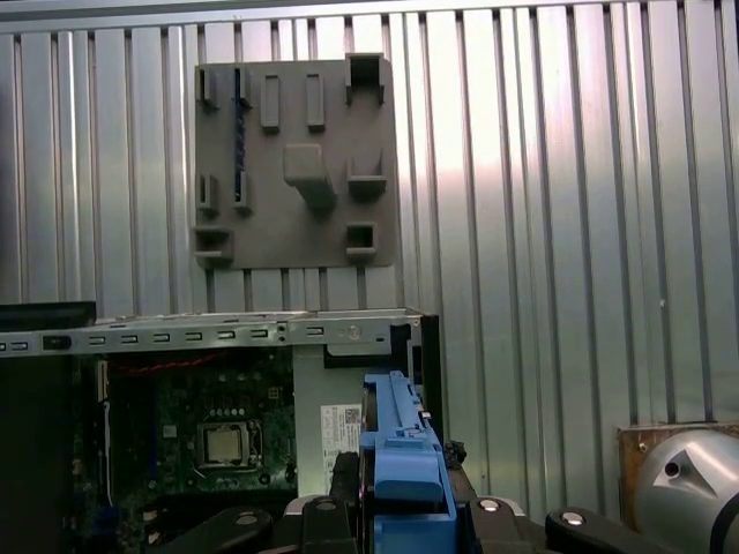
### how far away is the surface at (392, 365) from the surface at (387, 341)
I'd say 1.9 cm.

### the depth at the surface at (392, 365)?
Looks like 31.2 cm.

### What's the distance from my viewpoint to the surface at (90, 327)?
The camera is 32.2 cm from the surface at (90, 327).

